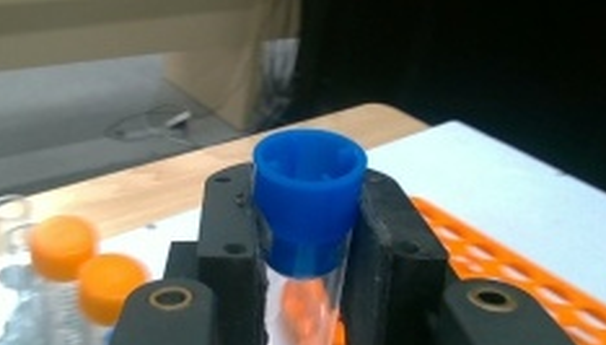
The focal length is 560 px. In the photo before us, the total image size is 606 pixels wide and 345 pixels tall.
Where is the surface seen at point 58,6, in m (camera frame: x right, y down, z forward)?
(-0.634, -0.430, 1.414)

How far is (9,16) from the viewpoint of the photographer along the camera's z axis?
134.2 centimetres

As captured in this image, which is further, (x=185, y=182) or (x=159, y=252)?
(x=185, y=182)

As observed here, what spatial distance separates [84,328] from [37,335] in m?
0.04

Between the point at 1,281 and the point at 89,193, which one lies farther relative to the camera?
the point at 89,193

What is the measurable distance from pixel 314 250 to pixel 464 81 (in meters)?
1.32

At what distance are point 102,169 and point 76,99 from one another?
52.9 cm

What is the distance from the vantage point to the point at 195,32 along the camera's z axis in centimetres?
174.0

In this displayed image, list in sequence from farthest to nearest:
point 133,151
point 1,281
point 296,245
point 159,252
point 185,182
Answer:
point 133,151 → point 185,182 → point 159,252 → point 1,281 → point 296,245

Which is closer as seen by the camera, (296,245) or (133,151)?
(296,245)

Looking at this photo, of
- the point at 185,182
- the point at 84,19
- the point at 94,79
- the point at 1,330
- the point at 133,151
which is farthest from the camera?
the point at 94,79

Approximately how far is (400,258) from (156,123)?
6.558 feet

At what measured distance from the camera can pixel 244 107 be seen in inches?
78.46

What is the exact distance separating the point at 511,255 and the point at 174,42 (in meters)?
1.52

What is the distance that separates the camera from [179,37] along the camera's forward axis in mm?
1715

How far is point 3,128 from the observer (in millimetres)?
1780

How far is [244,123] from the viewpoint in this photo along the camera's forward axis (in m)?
2.03

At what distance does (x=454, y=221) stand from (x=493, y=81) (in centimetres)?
99.4

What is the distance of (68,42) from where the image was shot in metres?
1.48

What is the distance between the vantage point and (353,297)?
0.10 m

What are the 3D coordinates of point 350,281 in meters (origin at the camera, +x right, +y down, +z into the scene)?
(0.008, 0.019, 0.097)

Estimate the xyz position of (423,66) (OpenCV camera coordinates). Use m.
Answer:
(0.285, -0.255, 1.422)

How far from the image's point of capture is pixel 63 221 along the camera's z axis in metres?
0.17
